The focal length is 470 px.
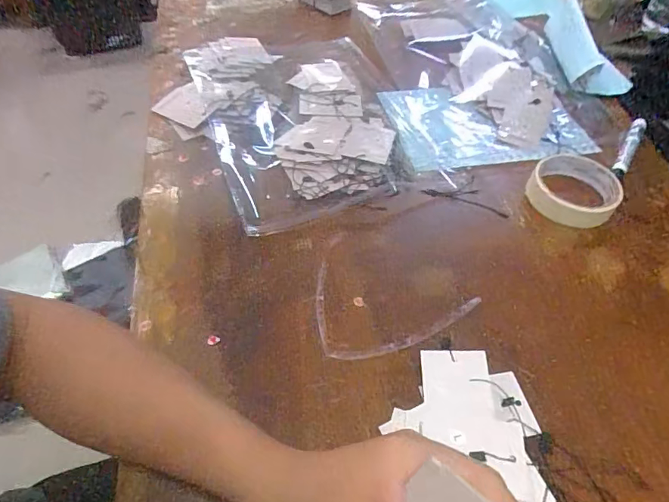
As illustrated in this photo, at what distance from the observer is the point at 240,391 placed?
0.360 metres

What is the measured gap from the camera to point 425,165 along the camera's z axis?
0.526m

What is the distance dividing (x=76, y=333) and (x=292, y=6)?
0.653 metres

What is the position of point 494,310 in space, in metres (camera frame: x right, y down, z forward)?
(0.142, 0.053, 0.422)

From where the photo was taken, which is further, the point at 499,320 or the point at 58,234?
the point at 58,234

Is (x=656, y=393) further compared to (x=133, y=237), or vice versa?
(x=133, y=237)

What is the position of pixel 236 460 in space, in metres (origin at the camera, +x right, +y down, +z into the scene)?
(-0.057, 0.120, 0.267)

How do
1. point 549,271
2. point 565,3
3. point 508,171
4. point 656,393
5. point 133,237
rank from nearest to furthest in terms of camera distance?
point 656,393 < point 549,271 < point 508,171 < point 565,3 < point 133,237

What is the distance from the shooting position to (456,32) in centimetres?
72.9

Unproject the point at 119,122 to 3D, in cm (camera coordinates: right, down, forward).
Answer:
(-83.6, -49.9, 179.1)

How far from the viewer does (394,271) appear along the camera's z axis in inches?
17.53

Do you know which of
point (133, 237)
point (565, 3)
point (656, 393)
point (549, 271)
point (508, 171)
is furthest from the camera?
point (133, 237)

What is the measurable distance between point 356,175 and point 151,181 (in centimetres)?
22.2

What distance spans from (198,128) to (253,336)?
0.285 metres

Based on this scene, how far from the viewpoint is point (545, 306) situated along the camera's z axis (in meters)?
0.427

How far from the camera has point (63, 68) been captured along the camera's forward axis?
1883mm

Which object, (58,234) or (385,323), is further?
(58,234)

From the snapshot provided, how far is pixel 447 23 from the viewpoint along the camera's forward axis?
72.4cm

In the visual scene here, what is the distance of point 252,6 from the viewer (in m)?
0.779

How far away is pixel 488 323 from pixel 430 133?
0.844 ft

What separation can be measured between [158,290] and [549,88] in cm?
53.8

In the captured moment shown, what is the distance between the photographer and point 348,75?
0.645 metres

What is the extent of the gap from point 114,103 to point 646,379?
6.202ft
